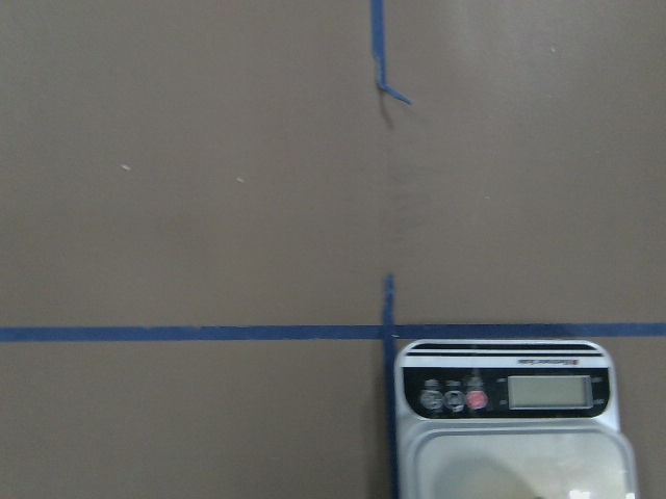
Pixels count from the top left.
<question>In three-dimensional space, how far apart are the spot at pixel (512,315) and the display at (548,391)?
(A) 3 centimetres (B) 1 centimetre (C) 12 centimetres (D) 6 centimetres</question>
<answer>D</answer>
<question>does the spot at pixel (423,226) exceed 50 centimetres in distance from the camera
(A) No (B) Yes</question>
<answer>A</answer>
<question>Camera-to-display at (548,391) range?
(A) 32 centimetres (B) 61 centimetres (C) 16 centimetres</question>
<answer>A</answer>
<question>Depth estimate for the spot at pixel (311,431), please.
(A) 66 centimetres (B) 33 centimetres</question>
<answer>B</answer>
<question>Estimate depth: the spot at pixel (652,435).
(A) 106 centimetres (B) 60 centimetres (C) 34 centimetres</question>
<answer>C</answer>
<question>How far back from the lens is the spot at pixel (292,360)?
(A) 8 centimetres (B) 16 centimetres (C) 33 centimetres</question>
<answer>C</answer>
